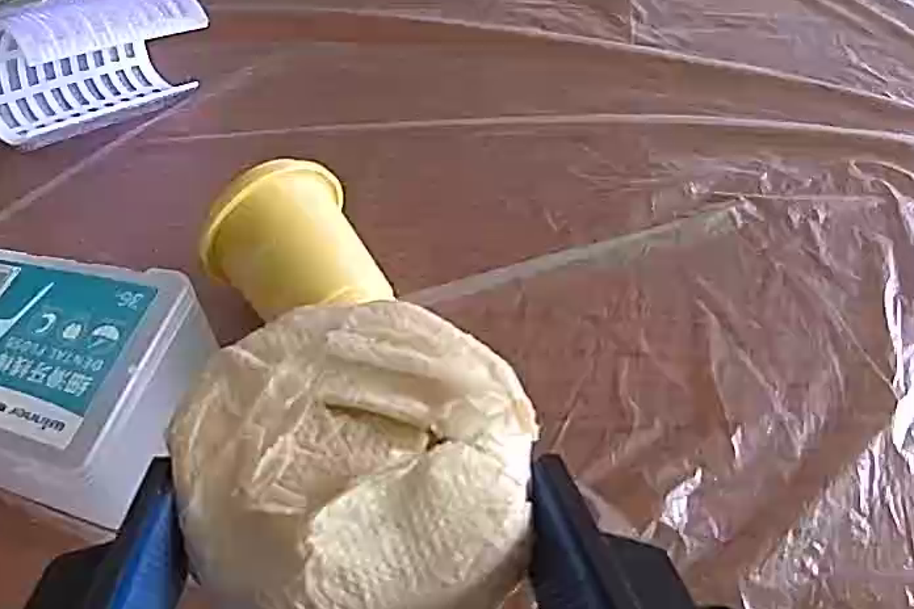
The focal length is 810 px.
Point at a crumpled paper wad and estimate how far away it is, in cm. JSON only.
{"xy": [352, 467], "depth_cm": 10.5}
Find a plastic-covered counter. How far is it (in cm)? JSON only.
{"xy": [859, 324], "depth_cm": 16.3}
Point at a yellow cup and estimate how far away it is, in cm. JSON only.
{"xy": [282, 243], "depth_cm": 17.2}
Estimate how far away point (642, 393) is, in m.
0.16
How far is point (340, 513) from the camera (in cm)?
9.9
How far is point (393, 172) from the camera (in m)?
0.22
